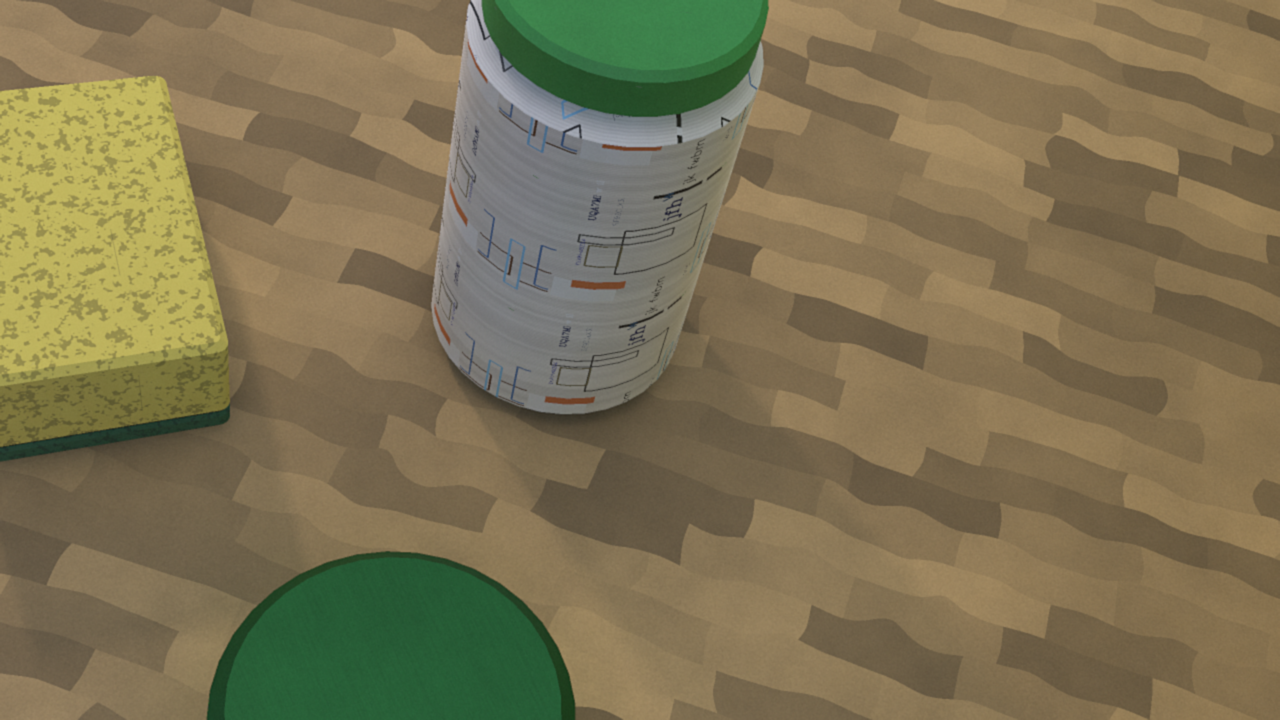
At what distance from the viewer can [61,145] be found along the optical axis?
47.0cm

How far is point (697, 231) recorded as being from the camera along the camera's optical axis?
440 mm

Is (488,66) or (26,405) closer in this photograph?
(488,66)

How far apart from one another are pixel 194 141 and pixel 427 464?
0.449ft

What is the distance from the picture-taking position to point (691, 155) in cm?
40.6

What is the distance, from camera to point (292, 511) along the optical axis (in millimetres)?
456

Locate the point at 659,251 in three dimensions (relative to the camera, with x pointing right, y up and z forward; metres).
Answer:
(0.005, 0.028, 0.433)

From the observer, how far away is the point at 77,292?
442mm

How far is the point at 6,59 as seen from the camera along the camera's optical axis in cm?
53.4

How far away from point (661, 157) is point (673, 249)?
0.132 feet

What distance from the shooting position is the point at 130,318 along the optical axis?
0.440 metres

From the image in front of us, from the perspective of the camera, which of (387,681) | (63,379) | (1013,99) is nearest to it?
(387,681)

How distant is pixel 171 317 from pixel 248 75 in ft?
0.436

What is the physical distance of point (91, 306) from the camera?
17.32 inches

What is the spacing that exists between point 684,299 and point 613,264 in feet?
0.143

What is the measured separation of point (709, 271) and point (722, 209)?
27 mm

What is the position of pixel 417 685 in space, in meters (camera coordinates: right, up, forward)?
(-0.052, -0.076, 0.395)

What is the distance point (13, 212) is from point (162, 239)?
40mm

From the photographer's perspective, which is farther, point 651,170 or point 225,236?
point 225,236

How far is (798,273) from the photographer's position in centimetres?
53.9

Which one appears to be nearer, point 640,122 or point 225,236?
point 640,122

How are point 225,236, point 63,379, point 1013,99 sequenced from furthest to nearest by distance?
1. point 1013,99
2. point 225,236
3. point 63,379

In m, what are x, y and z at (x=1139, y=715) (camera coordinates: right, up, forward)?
(0.137, -0.097, 0.464)
